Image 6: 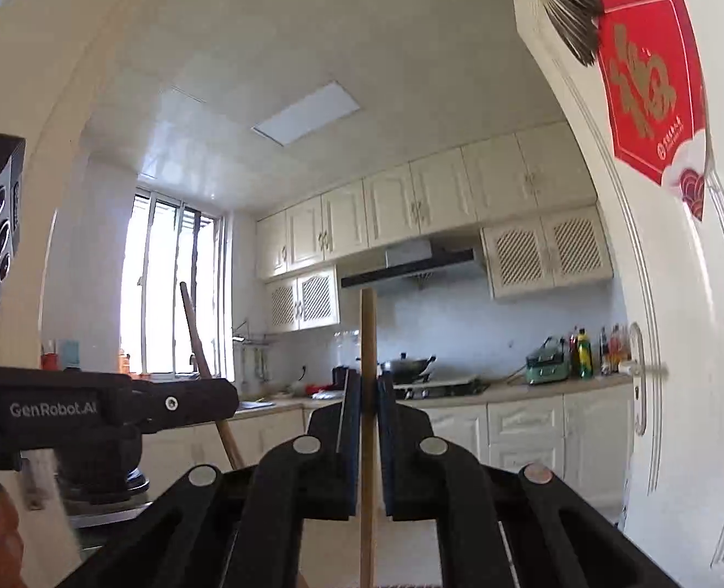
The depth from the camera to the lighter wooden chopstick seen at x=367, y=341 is 0.12 m.
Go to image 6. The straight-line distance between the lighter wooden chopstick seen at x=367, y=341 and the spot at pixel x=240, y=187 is 2.45 m.
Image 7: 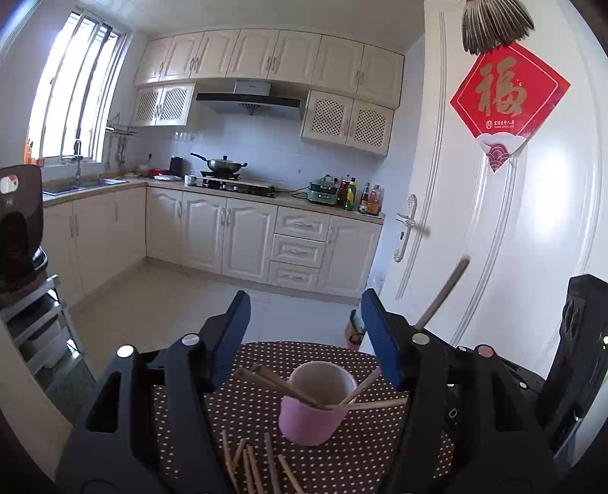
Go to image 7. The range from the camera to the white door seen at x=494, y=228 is 0.39 m.
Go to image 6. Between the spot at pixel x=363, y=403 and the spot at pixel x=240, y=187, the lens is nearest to the spot at pixel x=363, y=403.
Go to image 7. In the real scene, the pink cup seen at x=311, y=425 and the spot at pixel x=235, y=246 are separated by 1.67 m, point to point.
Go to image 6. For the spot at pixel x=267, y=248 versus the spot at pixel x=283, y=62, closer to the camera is the spot at pixel x=283, y=62.
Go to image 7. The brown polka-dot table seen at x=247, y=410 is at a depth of 0.26 m.
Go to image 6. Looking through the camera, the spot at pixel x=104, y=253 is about 1.60 m away.
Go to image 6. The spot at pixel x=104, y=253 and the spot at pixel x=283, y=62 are 1.48 m apart.
